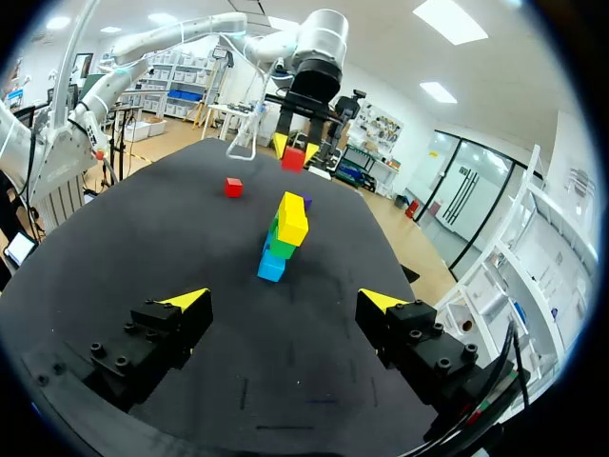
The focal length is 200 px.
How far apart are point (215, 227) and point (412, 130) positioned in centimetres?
514.0

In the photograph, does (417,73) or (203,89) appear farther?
(203,89)

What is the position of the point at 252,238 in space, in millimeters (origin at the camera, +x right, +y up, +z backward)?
(-64, -29, -335)

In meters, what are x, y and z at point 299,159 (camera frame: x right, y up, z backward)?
(0.012, 0.091, -0.286)

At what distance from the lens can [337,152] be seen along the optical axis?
12.119 ft

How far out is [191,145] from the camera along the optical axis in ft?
1.91

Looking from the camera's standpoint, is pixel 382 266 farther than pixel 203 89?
No

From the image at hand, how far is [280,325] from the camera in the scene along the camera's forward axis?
0.22 meters

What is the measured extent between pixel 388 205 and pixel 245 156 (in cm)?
411.4

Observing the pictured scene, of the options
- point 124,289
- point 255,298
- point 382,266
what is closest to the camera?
point 124,289

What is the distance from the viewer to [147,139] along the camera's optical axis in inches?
89.71

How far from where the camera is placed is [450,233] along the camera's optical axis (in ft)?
9.79

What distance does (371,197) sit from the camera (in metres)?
3.95

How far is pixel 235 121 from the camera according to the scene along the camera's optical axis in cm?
355.5

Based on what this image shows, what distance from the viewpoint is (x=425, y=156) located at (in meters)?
4.04

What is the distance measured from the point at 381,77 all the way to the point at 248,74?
9.434 ft

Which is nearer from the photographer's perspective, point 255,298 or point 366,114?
point 255,298

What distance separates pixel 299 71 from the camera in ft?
0.74

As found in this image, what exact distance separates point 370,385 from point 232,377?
170 mm

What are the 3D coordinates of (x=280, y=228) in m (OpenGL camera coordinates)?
(-0.014, -0.010, -0.258)

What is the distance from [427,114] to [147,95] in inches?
262.59

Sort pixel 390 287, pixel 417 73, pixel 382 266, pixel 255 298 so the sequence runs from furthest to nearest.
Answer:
pixel 417 73 → pixel 382 266 → pixel 390 287 → pixel 255 298

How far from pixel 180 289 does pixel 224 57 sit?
4511 mm
